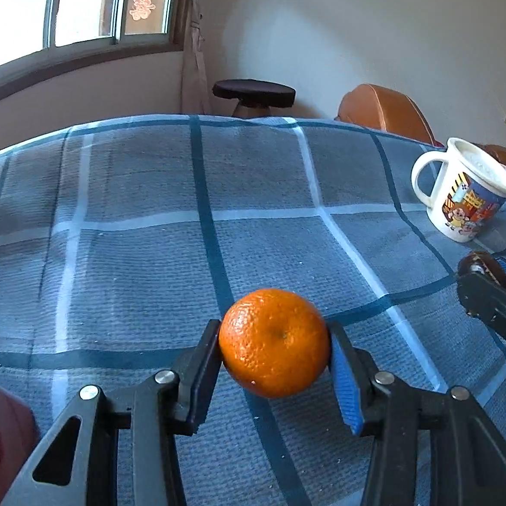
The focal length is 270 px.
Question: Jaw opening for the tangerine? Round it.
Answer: Looks like 4 cm.

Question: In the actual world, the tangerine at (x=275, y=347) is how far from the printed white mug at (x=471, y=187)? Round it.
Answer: Roughly 25 cm.

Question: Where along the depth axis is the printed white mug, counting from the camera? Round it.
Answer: I'd estimate 20 cm.

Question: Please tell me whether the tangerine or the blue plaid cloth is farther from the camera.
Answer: The blue plaid cloth is deeper.

